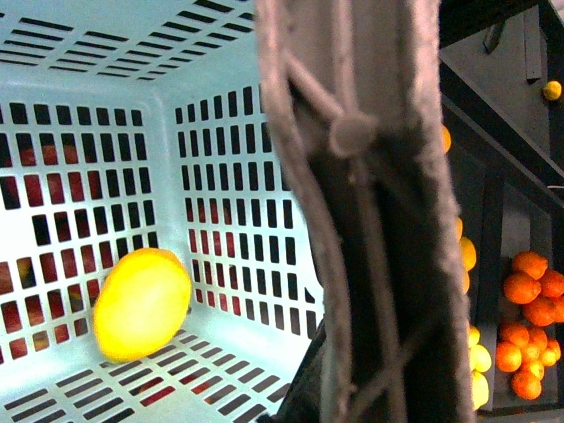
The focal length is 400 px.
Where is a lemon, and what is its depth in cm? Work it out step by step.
Position in the image: (142, 304)
Edge pixels: (118, 362), (166, 249)
Size in pixels = √((166 − 118)² + (362 − 249)²) = 123 px
Physical size ≈ 9.0 cm
Distance from the camera = focal length × physical size ÷ size in pixels = 400 × 9.0 ÷ 123 = 29.3 cm
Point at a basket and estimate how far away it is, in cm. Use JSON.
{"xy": [46, 80], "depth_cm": 26.1}
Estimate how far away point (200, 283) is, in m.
0.35
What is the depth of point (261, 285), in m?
0.31
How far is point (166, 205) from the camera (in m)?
0.33
